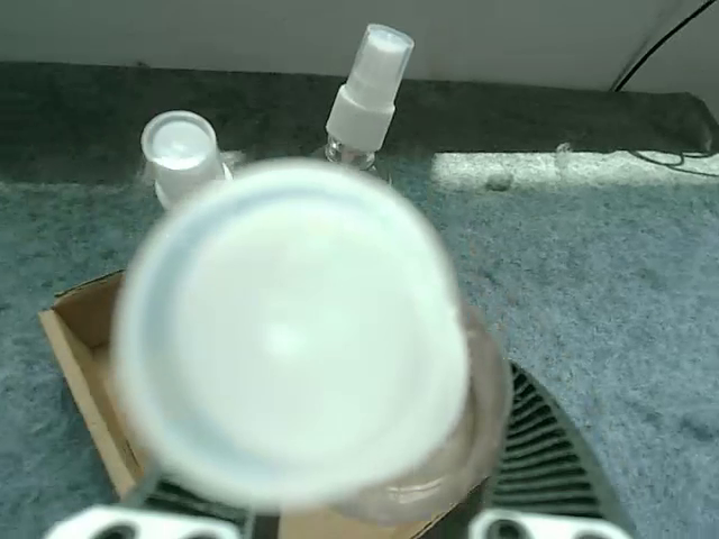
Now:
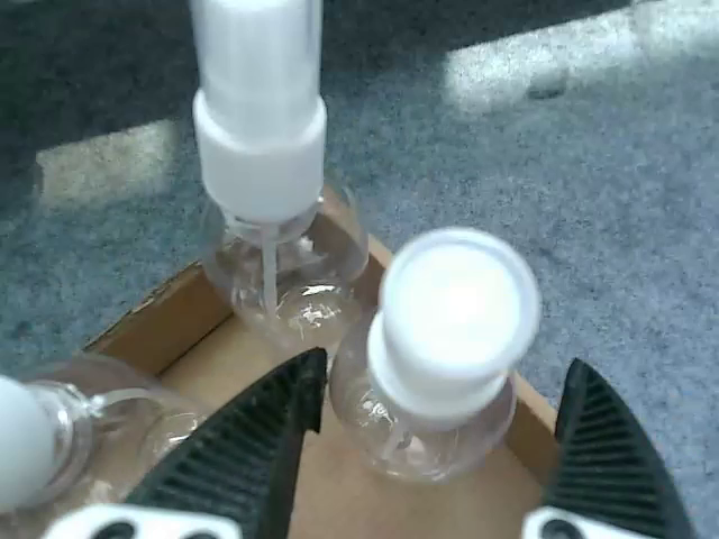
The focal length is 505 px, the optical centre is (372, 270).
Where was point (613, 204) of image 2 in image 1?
[535, 257]
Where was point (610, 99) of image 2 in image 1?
[538, 199]
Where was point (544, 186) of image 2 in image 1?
[491, 238]
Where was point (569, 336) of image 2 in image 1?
[498, 327]
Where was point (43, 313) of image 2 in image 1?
[129, 247]
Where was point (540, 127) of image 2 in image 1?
[492, 205]
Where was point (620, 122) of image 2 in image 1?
[543, 213]
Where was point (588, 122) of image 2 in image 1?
[522, 209]
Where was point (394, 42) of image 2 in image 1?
[402, 140]
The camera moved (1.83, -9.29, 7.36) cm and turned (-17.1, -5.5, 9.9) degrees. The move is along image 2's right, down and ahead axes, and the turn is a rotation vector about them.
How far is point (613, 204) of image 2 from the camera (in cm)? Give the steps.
Same point in image 1: (535, 257)
Lens distortion: small
Corrected for the turn = (535, 257) rotated by (17.1, 5.5, -9.9) degrees = (584, 61)
Parallax in y = 61 − 204 = -143 px
Pixels from centre = 61 − 270 = -209 px
Depth = (focal length × move down − pixels from centre × move ahead) / parallax = (505 × (-9.29) − (-209) × 7.36) / (-143) = (-4691.45 − (-1538.24)) / (-143) = -3153.21 / (-143) = 22.1 cm
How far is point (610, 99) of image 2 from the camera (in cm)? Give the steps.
Same point in image 1: (538, 199)
Lens distortion: small
Corrected for the turn = (538, 199) rotated by (17.1, 5.5, -9.9) degrees = (583, -10)
Parallax in y = -10 − 99 = -109 px
Pixels from centre = -10 − 270 = -280 px
Depth = (focal length × move down − pixels from centre × move ahead) / parallax = (505 × (-9.29) − (-280) × 7.36) / (-109) = (-4691.45 − (-2060.8)) / (-109) = -2630.65 / (-109) = 24.1 cm
